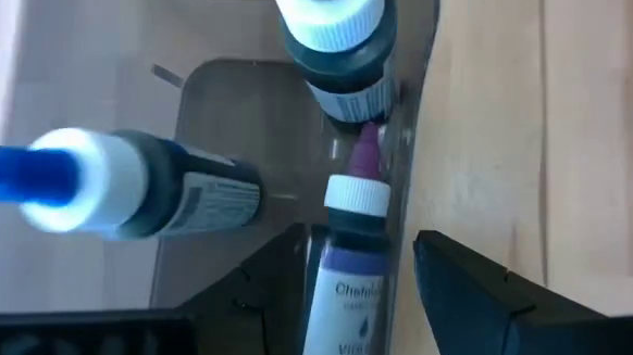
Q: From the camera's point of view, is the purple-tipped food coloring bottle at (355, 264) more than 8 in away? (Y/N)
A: N.
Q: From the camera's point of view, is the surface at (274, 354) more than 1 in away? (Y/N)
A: Y.
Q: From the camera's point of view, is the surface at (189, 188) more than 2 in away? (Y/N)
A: Y.
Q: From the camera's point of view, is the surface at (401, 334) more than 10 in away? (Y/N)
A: N.
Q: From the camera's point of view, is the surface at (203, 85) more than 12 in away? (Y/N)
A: N.
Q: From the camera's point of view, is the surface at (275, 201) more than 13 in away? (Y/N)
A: N.
